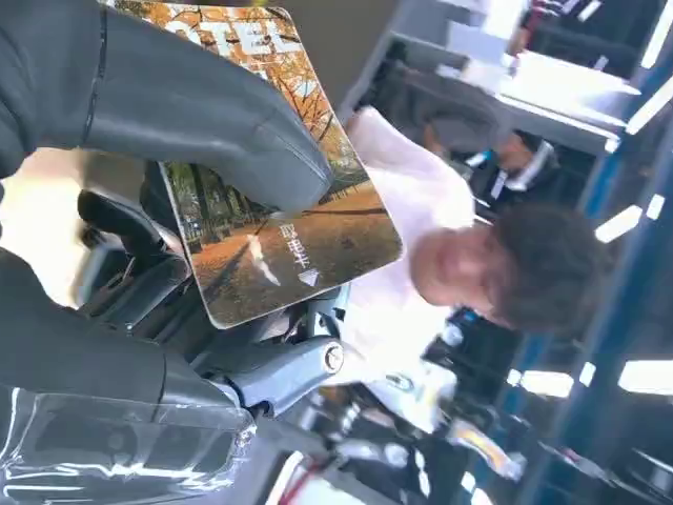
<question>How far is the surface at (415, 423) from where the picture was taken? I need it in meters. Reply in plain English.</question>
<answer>The surface at (415, 423) is at a depth of 1.989 meters.</answer>
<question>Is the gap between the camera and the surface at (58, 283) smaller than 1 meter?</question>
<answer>Yes.</answer>
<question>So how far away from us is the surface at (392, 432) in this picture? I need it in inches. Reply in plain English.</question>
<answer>Seen from the camera, the surface at (392, 432) lies at a depth of 83.8 inches.</answer>
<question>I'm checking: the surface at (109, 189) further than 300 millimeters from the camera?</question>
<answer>Yes.</answer>
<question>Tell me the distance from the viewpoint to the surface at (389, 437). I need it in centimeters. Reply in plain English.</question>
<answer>The distance between the lens and the surface at (389, 437) is 212.3 centimeters.</answer>
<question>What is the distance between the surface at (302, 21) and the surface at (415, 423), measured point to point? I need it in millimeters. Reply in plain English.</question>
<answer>The distance from the surface at (302, 21) to the surface at (415, 423) is 1908 millimeters.</answer>
